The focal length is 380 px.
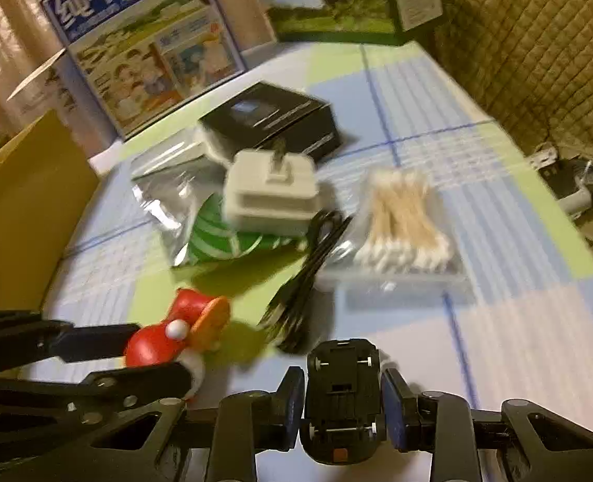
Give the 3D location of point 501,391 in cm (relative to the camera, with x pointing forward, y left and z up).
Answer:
(14.7, -9.1, -6.6)

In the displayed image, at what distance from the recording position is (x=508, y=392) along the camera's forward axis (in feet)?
0.48

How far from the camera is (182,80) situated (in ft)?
1.78

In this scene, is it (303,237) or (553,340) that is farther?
(303,237)

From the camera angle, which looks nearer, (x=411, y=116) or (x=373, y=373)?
(x=373, y=373)

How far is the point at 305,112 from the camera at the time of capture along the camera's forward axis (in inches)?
11.77

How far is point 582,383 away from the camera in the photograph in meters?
0.13

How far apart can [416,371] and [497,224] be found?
4.23 inches

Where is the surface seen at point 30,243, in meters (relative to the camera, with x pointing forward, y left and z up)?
(0.350, 0.289, 0.006)

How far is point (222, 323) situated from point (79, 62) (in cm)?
48.9

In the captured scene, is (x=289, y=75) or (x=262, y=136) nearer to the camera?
(x=262, y=136)

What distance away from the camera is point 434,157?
27.8 centimetres

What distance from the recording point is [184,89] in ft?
1.81

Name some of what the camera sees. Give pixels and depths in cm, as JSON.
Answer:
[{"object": "black toy car", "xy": [342, 408], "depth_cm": 12.2}]

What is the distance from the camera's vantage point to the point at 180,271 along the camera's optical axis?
0.24 m

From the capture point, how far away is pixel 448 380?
6.37 inches

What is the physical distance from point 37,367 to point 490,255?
0.37m

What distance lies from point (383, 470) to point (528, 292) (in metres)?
0.12
